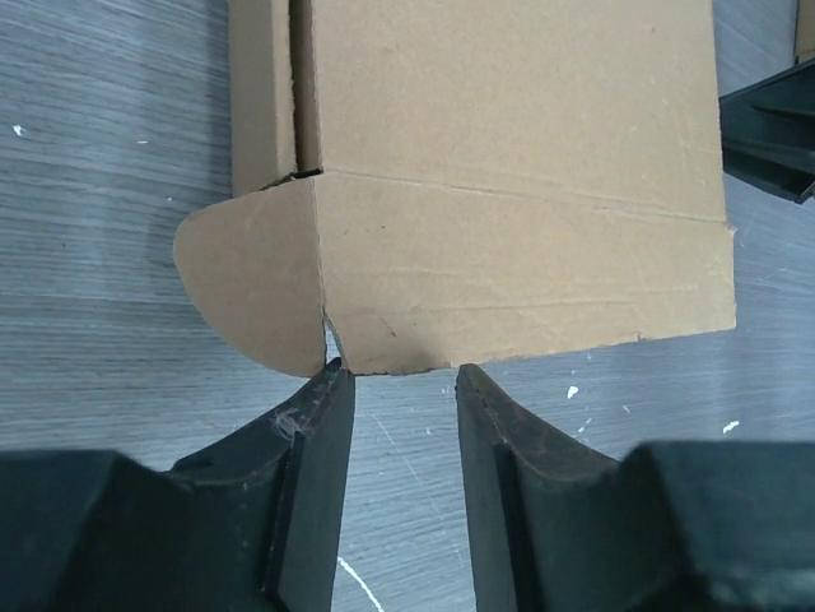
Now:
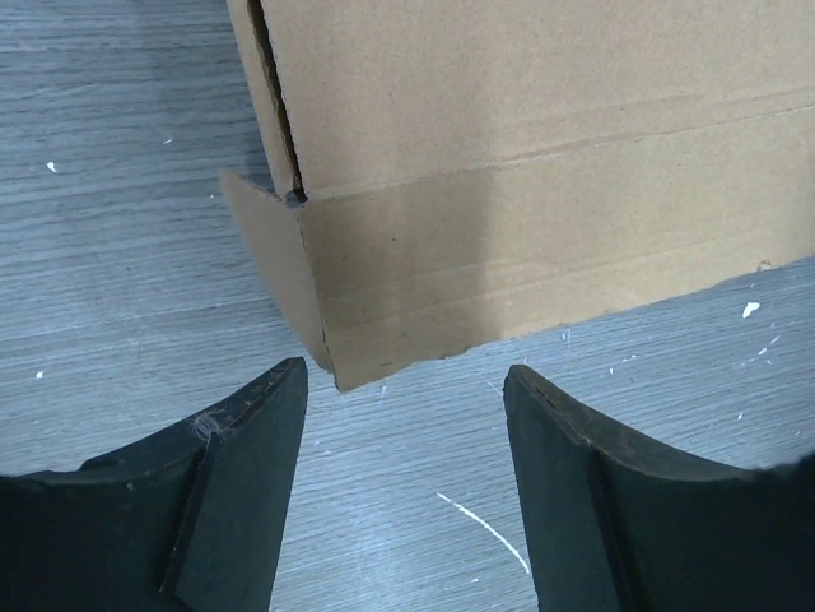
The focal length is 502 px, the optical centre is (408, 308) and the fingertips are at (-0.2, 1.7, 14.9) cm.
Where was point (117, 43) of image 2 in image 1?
[120, 53]
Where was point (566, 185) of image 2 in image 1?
[494, 220]
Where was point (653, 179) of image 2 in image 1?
[547, 233]
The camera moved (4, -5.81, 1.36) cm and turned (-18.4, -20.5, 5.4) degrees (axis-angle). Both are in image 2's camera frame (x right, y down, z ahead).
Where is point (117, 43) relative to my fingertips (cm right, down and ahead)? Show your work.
Match in image 1: (120, 53)
Lens distortion: small
Without the rotation = (120, 53) rotated by (18.4, 20.5, -5.4) degrees = (259, -110)
Disparity in y = -110 − 43 = -153 px
Pixels from centre = -110 − 308 = -418 px
Depth = (focal length × move down − pixels from centre × move ahead) / disparity = (502 × (-5.81) − (-418) × 1.36) / (-153) = (-2916.62 − (-568.48)) / (-153) = -2348.14 / (-153) = 15.3 cm
Right of the camera ≈ -9.0 cm
Down from the camera ≈ -8.1 cm
From the fingertips = (right, down, depth) − fingertips = (-9.0, -8.1, 15.3) − (-0.2, 1.7, 14.9) = (-8.8, -9.8, 0.4) cm
Would closing now pinch that exact spot? no
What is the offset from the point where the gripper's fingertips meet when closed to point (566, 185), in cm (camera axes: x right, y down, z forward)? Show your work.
Match in image 1: (494, 220)
Lens distortion: small
Without the rotation = (494, 220) rotated by (18.4, 20.5, -5.4) degrees = (708, -14)
Disparity in y = -14 − 185 = -199 px
Pixels from centre = -14 − 308 = -322 px
Depth = (focal length × move down − pixels from centre × move ahead) / disparity = (502 × (-5.81) − (-322) × 1.36) / (-199) = (-2916.62 − (-437.92)) / (-199) = -2478.7 / (-199) = 12.5 cm
Right of the camera = (x − centre x) × depth / focal length = (566 − 408) × 12.5 / 502 = 3.9 cm
Down from the camera = (y − centre y) × depth / focal length = (185 − 308) × 12.5 / 502 = -3.1 cm
From the fingertips = (right, down, depth) − fingertips = (3.9, -3.1, 12.5) − (-0.2, 1.7, 14.9) = (4.1, -4.8, -2.4) cm
Would closing now pinch that exact spot? no
